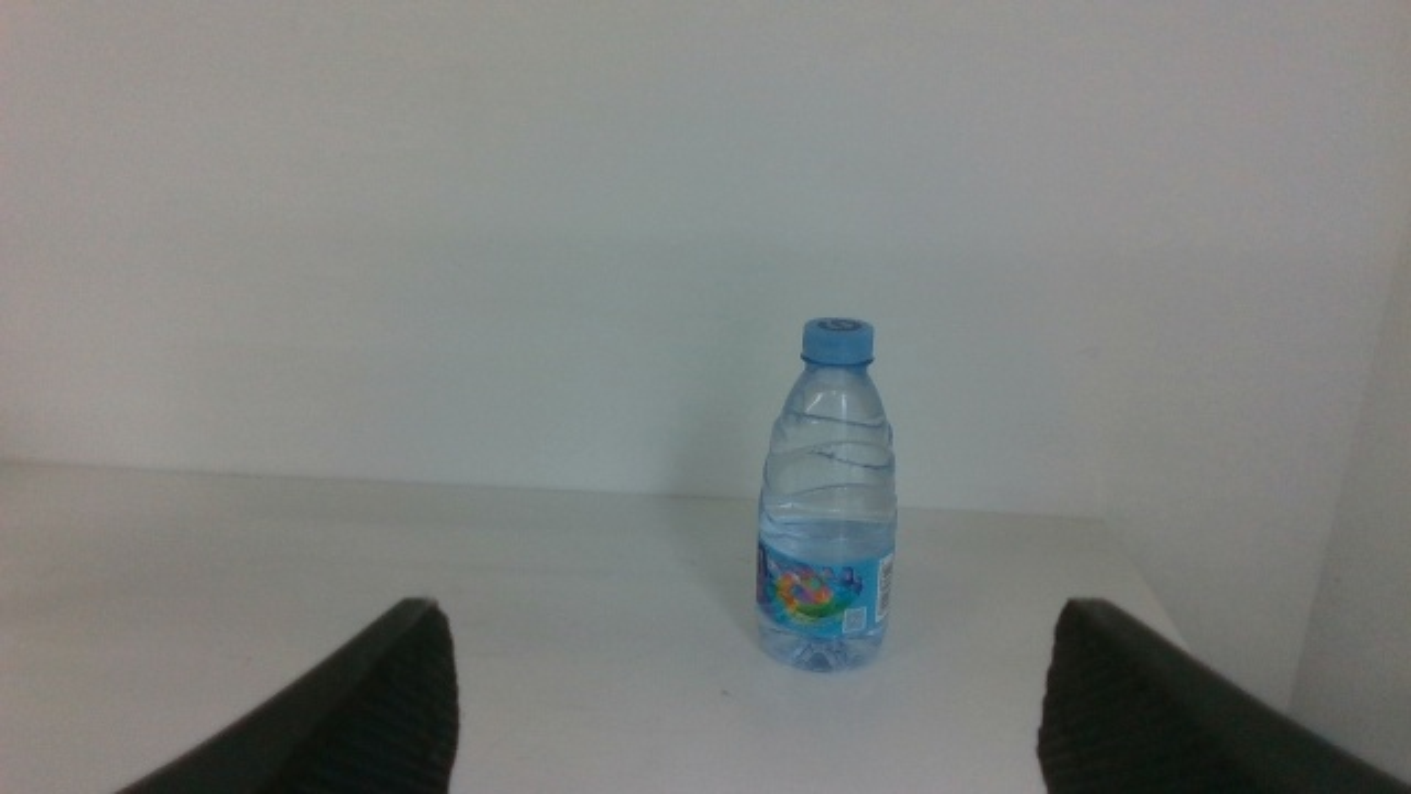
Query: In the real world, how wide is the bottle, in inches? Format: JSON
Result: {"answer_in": 2.4}
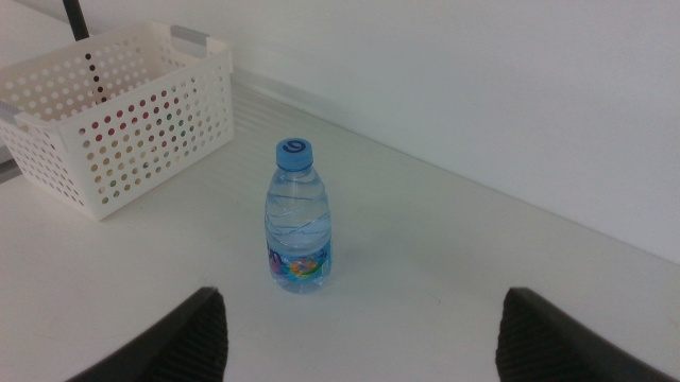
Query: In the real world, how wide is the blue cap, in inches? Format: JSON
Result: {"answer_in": 1.2}
